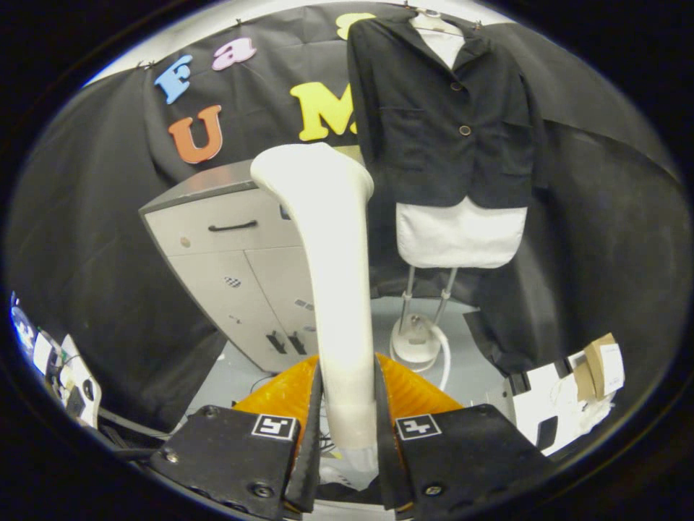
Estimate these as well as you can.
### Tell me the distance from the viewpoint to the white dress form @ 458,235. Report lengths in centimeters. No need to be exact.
Roughly 49 cm.

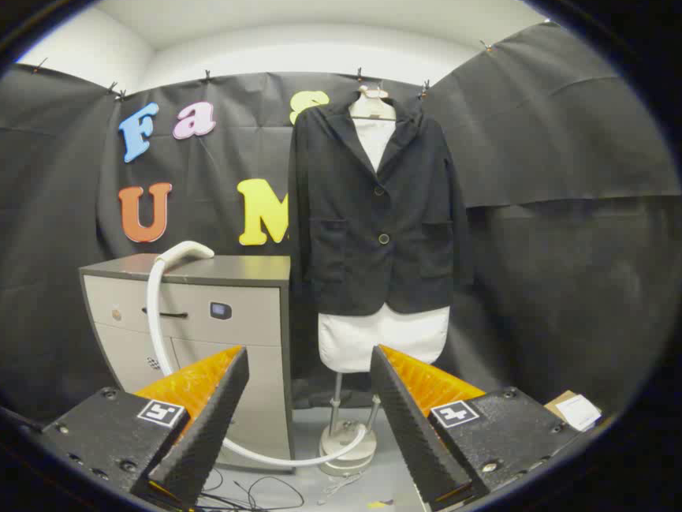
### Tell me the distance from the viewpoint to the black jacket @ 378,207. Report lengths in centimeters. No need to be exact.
Roughly 57 cm.

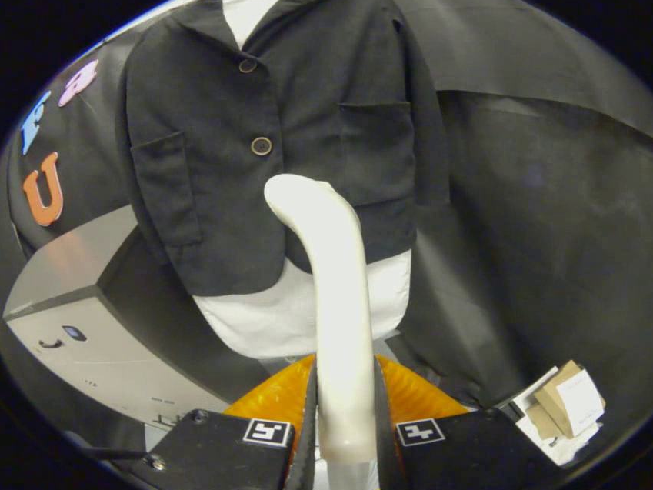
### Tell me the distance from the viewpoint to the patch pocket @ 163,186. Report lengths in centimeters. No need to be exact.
Roughly 24 cm.

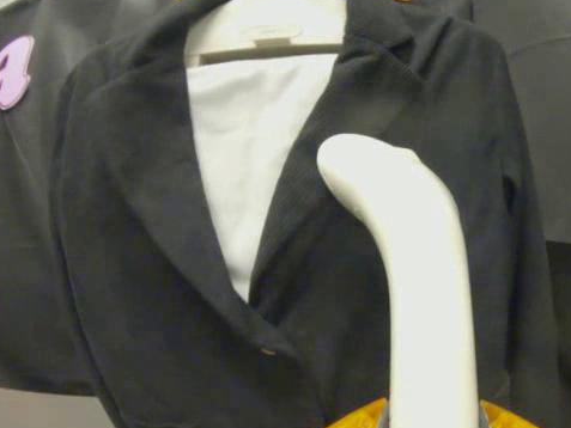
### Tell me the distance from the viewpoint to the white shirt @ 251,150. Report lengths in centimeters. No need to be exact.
Roughly 27 cm.

